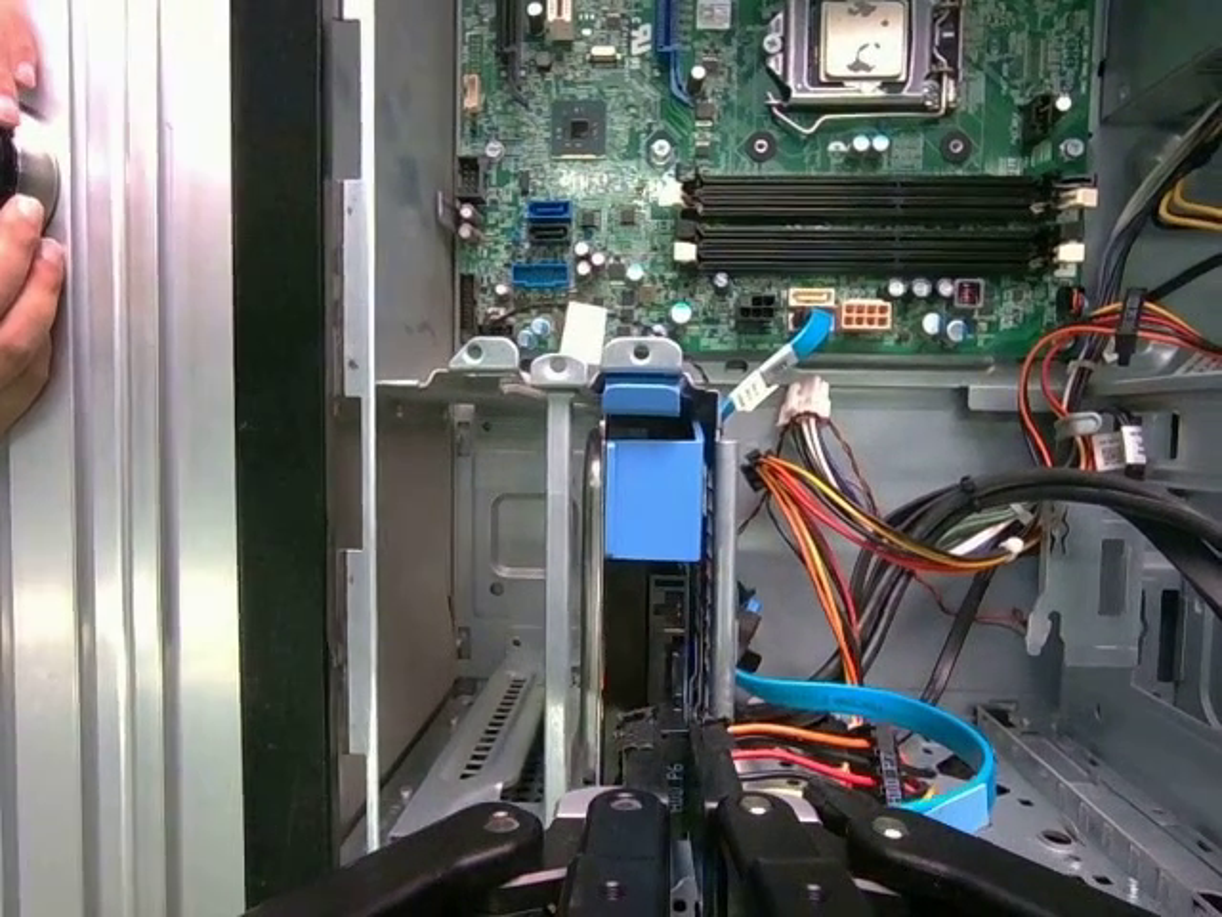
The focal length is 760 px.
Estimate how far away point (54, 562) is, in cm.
34.2
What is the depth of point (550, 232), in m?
0.298
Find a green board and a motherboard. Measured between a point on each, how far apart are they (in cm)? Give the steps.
Green board: at (1024, 46), depth ≈ 28.9 cm
Motherboard: at (711, 170), depth ≈ 29.8 cm
Offset in the image plane ≈ 12.9 cm
Depth offset = 29.8 − 28.9 = 0.9 cm
Distance = √(offset in the image plane² + depth offset²) = √(12.9² + 0.9²) = 12.9 cm
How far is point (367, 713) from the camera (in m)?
0.163
